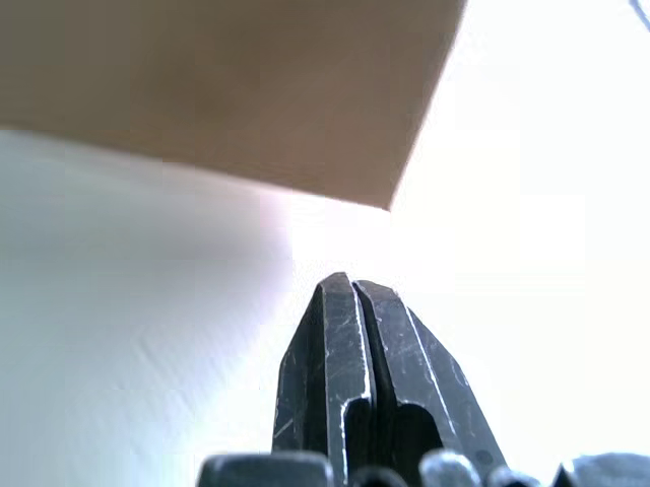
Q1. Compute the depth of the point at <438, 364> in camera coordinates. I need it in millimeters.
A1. 65 millimeters

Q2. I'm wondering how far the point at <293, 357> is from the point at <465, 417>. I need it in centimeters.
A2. 2.9 centimeters

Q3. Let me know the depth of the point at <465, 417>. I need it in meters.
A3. 0.059 meters

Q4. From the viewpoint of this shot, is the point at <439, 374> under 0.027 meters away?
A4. no

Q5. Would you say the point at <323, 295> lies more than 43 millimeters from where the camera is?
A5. yes

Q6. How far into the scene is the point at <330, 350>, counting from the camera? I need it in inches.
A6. 2.5 inches

